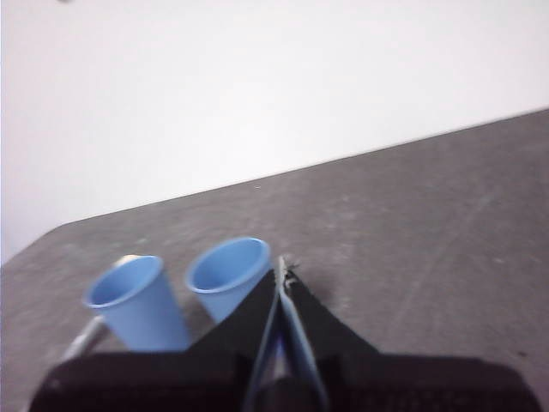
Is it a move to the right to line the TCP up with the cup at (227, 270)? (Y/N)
N
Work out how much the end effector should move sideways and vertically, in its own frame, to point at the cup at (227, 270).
left by 2 inches, down by 6 inches
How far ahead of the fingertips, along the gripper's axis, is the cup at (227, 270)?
10 inches
